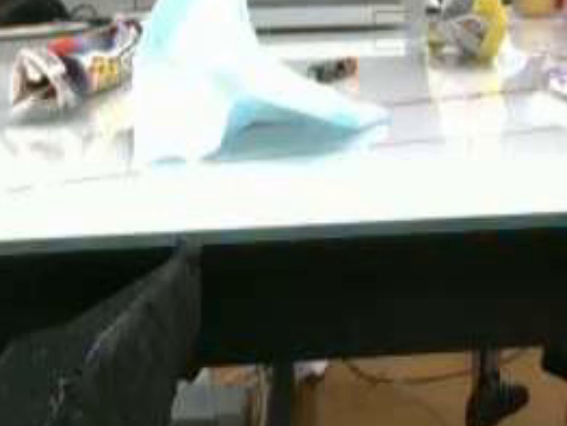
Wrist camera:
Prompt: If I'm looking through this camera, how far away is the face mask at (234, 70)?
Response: 0.335 m

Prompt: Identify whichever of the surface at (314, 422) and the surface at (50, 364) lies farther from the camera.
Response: the surface at (314, 422)

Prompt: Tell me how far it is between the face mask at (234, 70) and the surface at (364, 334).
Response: 0.118 m

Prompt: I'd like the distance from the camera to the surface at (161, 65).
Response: 0.366 m

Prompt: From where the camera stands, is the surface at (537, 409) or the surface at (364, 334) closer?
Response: the surface at (364, 334)

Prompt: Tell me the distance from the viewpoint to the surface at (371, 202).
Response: 0.269 m

